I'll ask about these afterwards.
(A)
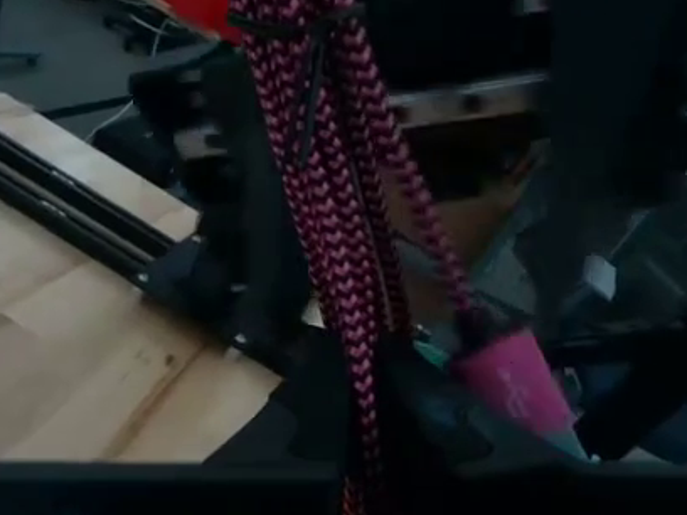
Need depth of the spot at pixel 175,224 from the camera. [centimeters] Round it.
The depth of the spot at pixel 175,224 is 63 centimetres.
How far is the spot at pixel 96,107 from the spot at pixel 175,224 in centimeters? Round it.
The spot at pixel 96,107 and the spot at pixel 175,224 sit about 251 centimetres from each other.
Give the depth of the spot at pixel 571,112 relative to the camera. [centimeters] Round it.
From where the picture was taken, the spot at pixel 571,112 is about 14 centimetres away.
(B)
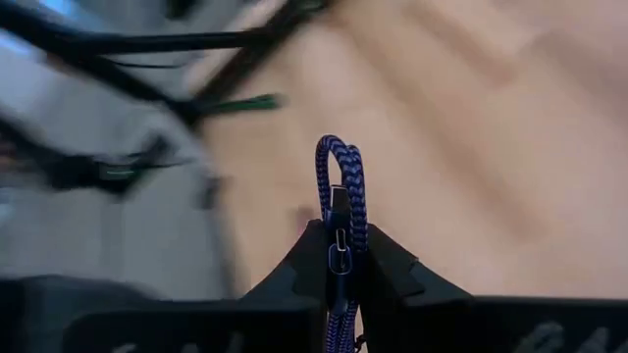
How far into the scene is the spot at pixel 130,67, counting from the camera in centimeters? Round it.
The spot at pixel 130,67 appears at a camera distance of 52 centimetres.
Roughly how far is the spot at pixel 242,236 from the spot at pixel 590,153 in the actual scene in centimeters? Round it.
In the real scene, the spot at pixel 242,236 and the spot at pixel 590,153 are separated by 41 centimetres, point to point.
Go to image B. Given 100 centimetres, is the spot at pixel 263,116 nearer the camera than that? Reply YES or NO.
YES
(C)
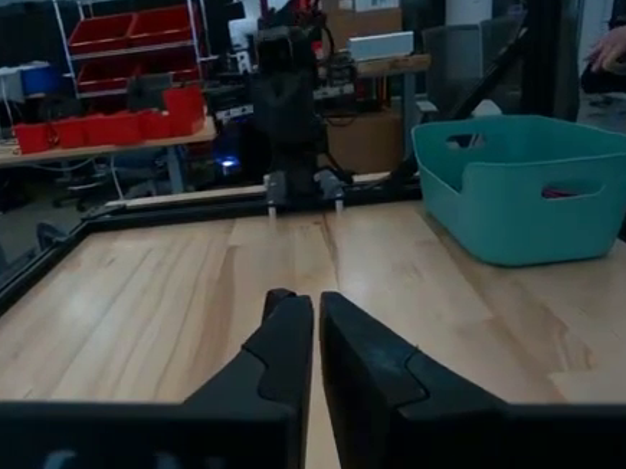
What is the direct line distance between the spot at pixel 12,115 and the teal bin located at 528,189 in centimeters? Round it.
The estimated distance from the teal bin located at 528,189 to the spot at pixel 12,115 is 442 centimetres.
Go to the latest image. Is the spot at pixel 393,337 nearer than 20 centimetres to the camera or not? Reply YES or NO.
YES
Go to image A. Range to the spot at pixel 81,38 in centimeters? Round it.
Along the camera's viewing axis, the spot at pixel 81,38 is 344 centimetres out.
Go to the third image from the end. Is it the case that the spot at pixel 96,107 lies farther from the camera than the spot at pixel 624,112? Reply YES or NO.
YES
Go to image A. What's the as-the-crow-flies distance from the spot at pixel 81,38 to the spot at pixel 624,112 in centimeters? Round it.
The spot at pixel 624,112 lies at a distance from the spot at pixel 81,38 of about 400 centimetres.
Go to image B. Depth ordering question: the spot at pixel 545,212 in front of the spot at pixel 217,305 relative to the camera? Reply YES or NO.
NO
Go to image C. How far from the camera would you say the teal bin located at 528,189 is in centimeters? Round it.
Seen from the camera, the teal bin located at 528,189 lies at a depth of 48 centimetres.
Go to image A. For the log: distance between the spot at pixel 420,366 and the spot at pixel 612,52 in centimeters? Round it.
Measured in 3D, the distance from the spot at pixel 420,366 to the spot at pixel 612,52 is 10 centimetres.
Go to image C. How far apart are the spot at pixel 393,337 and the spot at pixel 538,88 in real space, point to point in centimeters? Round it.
The estimated distance from the spot at pixel 538,88 to the spot at pixel 393,337 is 74 centimetres.
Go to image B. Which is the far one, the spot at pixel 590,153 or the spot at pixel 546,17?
Seen from the camera, of the spot at pixel 590,153 and the spot at pixel 546,17 the further one is the spot at pixel 546,17.
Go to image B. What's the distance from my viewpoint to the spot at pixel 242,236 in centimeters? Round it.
The distance between the lens and the spot at pixel 242,236 is 47 centimetres.
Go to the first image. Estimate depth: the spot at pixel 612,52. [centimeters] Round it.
The distance from the camera to the spot at pixel 612,52 is 13 centimetres.
